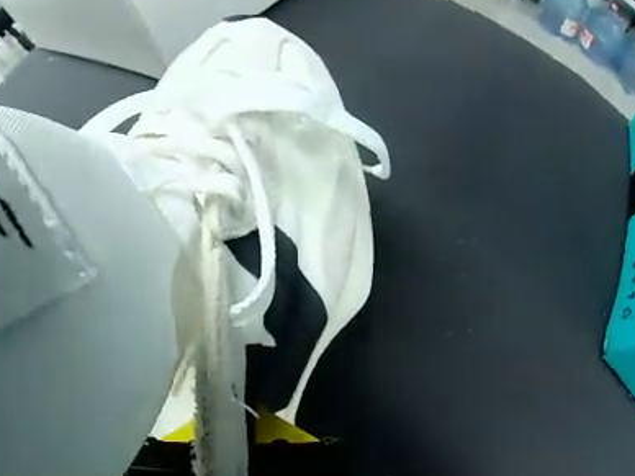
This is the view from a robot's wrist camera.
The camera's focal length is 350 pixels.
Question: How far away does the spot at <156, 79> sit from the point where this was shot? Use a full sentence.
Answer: The depth of the spot at <156, 79> is 0.29 meters.

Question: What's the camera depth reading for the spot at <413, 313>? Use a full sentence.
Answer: The picture puts the spot at <413, 313> at a depth of 0.20 meters.

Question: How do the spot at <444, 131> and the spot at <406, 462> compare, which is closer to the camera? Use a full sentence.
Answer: Of the spot at <444, 131> and the spot at <406, 462>, the lower depth value goes to the spot at <406, 462>.

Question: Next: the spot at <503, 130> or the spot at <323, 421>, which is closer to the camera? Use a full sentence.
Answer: Of the spot at <503, 130> and the spot at <323, 421>, the camera is closer to the spot at <323, 421>.

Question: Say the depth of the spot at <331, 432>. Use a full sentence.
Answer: The estimated depth of the spot at <331, 432> from the camera is 0.17 meters.

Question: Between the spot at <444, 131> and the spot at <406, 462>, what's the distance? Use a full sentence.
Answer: The vector from the spot at <444, 131> to the spot at <406, 462> has a length of 0.22 meters.

